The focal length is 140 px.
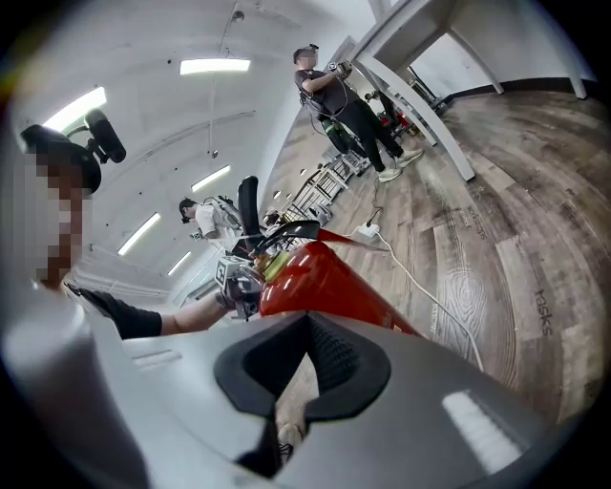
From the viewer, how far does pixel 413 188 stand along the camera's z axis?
83.2 cm

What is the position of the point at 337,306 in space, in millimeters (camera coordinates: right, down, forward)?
(29, 68, 143)

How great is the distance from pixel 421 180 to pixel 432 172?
96 mm

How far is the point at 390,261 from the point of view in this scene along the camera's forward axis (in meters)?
0.601

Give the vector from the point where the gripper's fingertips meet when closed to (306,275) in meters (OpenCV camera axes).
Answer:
(0.004, -0.019, 0.037)

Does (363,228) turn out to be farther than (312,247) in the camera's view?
Yes

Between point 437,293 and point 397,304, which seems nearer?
point 437,293

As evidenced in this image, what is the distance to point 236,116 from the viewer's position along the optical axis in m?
2.712

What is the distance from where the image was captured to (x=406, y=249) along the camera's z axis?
0.564 m

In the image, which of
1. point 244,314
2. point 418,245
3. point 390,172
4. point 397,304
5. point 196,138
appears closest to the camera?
point 244,314

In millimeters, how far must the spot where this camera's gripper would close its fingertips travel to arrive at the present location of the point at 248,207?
100

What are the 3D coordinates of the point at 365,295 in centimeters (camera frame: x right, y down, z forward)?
(6.5, 6.4, 15.8)

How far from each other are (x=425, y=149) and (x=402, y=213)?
99.1 centimetres

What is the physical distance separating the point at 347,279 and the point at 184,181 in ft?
16.074

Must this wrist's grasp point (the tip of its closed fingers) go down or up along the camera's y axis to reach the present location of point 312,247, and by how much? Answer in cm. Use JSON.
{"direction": "up", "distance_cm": 4.6}

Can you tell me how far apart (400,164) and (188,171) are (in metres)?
4.680

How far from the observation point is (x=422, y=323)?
0.308 meters

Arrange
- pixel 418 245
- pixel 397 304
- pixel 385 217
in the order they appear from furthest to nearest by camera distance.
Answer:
pixel 385 217
pixel 418 245
pixel 397 304

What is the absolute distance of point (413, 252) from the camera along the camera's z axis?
0.514 m

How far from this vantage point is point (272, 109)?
2.888m

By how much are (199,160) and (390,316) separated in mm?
4781

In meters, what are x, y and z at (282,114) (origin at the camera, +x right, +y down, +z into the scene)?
(-0.695, -3.225, 2.915)

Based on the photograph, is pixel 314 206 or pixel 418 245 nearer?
pixel 418 245

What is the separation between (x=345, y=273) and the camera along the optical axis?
15.8 cm

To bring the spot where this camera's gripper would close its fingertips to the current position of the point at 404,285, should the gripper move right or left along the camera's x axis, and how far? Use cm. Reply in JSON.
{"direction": "right", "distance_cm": 34.8}

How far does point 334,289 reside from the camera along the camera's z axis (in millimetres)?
143

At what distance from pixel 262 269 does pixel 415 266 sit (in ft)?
1.784
